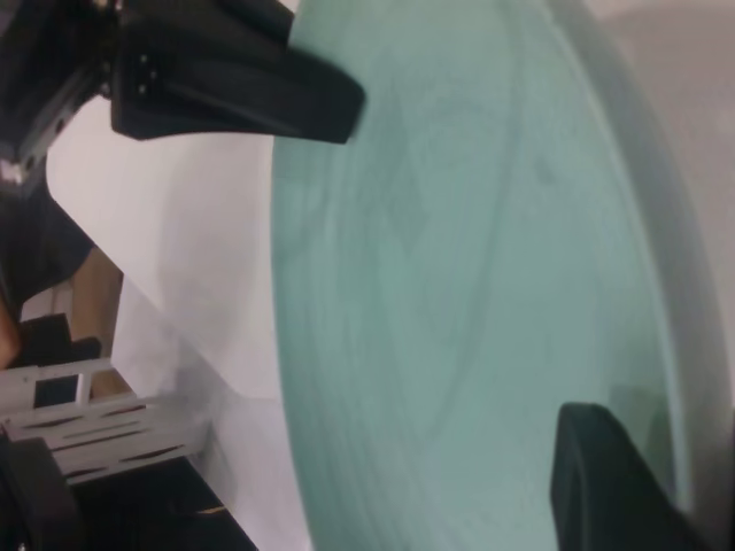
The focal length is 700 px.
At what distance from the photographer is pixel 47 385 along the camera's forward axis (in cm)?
103.0

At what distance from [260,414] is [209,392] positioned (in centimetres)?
11.4

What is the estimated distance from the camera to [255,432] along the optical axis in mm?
811

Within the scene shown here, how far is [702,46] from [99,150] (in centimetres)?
53.5

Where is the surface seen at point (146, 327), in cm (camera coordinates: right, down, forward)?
(-30.3, 6.6, 99.0)

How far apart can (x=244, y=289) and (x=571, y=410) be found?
37.7 centimetres

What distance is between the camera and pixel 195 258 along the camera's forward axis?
0.528m

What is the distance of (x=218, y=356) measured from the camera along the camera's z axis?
1.672ft

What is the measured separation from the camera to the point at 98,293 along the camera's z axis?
1.645 metres

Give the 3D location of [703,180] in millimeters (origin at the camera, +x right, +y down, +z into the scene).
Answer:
(124, -36, 255)

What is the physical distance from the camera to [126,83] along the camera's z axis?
0.218m

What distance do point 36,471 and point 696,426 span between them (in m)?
0.405

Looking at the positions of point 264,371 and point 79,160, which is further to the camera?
point 79,160

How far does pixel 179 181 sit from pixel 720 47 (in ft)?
1.297

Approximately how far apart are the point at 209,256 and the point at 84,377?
0.629 meters

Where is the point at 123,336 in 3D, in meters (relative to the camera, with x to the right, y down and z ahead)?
(-0.354, 0.083, 1.046)

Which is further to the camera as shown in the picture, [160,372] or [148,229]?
[160,372]

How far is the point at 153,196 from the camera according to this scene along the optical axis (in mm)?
572

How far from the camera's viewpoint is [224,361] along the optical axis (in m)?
0.505

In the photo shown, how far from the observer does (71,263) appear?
4.492 feet

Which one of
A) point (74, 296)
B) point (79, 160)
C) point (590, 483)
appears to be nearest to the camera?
point (590, 483)

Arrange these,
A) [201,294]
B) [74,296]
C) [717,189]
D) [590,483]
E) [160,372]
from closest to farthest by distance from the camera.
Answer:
[590,483], [717,189], [201,294], [160,372], [74,296]

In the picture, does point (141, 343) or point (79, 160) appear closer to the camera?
point (79, 160)
